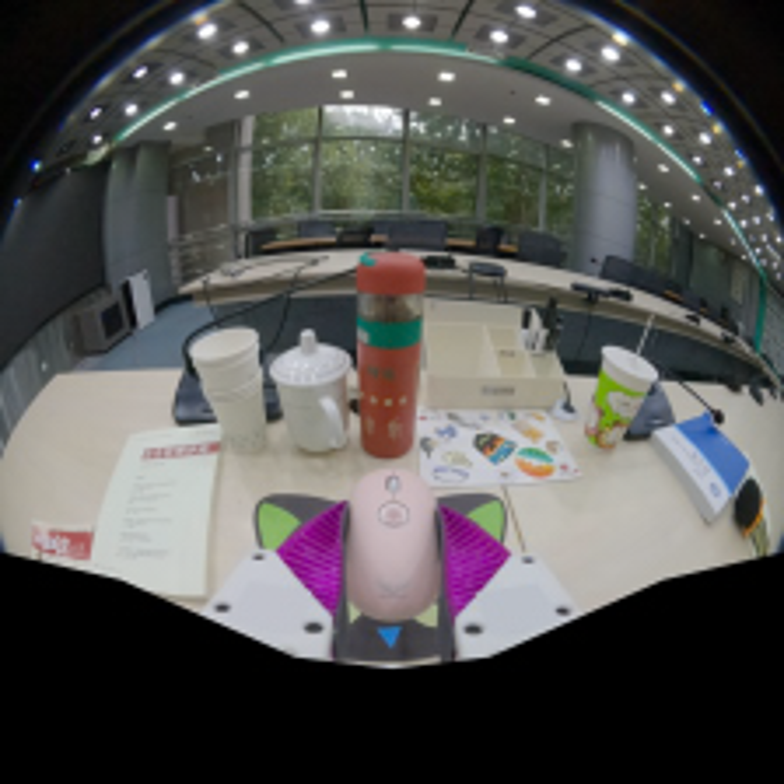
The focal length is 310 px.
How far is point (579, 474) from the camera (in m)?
0.33
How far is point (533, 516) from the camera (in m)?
0.28
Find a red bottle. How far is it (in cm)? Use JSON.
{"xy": [390, 288], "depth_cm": 25.7}
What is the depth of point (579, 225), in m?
3.06
